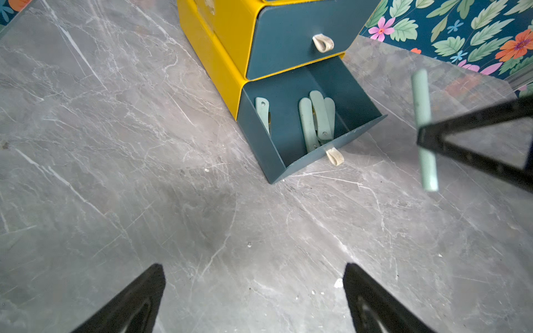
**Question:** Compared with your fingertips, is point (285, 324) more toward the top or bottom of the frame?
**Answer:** Bottom

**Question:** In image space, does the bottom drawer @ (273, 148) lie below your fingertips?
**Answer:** No

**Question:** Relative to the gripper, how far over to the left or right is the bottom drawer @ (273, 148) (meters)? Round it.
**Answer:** 0.02 m to the right

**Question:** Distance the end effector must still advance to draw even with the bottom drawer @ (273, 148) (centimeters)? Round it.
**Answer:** Around 14 cm

